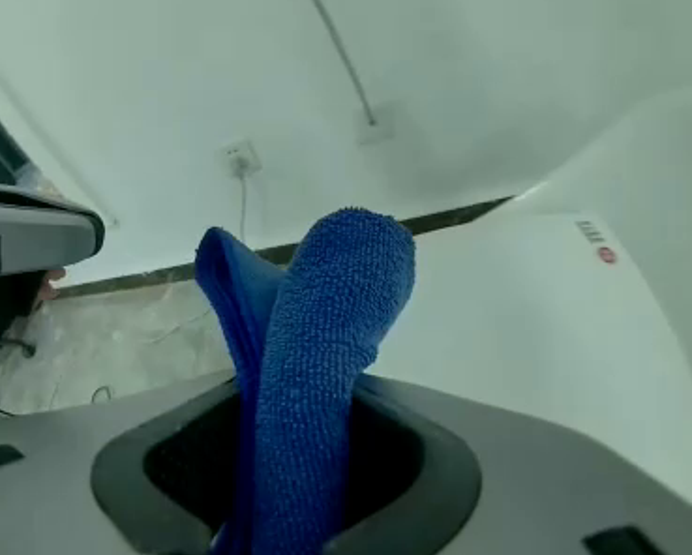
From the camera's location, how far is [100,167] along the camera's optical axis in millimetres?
578

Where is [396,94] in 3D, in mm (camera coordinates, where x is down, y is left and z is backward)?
(-391, -123, -545)

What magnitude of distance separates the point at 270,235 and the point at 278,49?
0.533 metres

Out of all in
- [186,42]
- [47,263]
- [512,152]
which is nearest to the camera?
[47,263]

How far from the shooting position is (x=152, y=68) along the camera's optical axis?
0.415 metres

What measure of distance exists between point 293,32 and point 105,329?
4.095 feet

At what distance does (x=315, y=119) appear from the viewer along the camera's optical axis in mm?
571

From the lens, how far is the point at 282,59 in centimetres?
45.4

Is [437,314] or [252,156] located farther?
[252,156]

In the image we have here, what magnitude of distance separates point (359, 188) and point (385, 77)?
295mm

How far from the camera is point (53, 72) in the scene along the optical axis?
34.2cm

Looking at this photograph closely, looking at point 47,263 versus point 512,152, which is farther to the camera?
point 512,152

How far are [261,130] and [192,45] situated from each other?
24.1 centimetres

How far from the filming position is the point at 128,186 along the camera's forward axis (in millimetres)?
643

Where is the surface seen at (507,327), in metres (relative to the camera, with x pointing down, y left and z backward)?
(0.048, -0.148, -0.252)

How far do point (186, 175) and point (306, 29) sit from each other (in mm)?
476

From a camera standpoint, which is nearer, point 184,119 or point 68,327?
point 184,119

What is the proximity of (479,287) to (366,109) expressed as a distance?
0.481 m

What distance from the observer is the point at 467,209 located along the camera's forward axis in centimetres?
82.1

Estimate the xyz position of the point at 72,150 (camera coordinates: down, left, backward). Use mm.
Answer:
(-339, 763, -518)

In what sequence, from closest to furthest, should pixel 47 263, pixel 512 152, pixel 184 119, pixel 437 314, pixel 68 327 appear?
pixel 47 263, pixel 437 314, pixel 184 119, pixel 512 152, pixel 68 327

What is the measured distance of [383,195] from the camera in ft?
2.530

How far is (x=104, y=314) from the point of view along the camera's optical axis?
0.969 m
